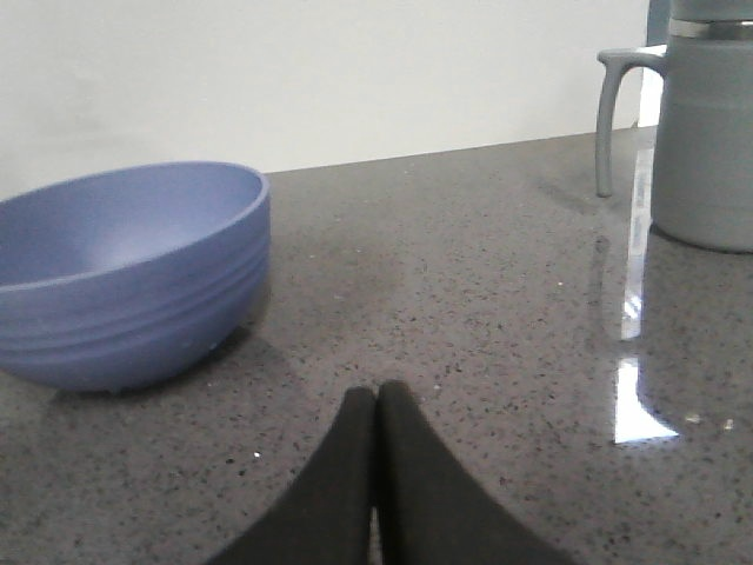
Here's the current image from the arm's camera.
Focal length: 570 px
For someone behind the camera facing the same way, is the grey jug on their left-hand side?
no

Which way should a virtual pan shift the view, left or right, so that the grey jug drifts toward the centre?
right

